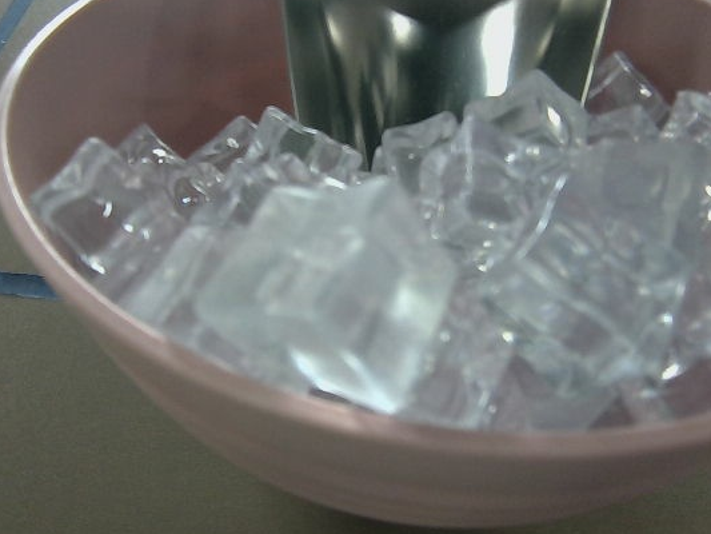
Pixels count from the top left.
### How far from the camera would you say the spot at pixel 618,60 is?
7.6 in

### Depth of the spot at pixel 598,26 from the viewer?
7.3 in

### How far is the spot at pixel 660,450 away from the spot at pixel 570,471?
0.6 in

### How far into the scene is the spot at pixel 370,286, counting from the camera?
5.5 in

